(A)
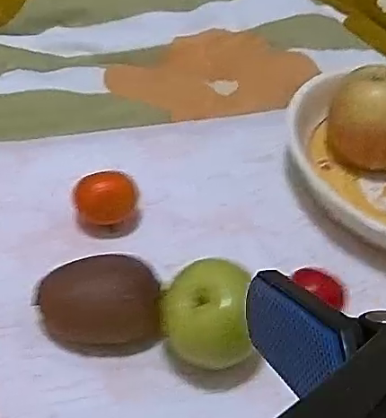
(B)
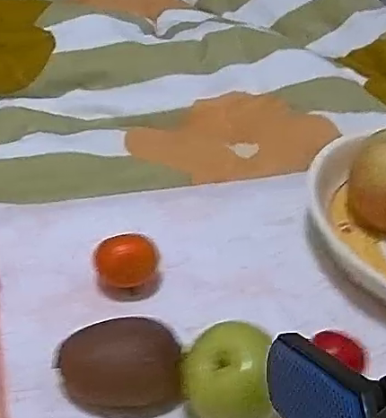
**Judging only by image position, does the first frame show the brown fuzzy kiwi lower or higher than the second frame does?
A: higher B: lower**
A: higher

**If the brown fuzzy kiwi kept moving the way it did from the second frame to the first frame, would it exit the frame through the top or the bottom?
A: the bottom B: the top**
B: the top

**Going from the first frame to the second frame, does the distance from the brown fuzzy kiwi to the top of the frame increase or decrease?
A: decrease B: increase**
B: increase

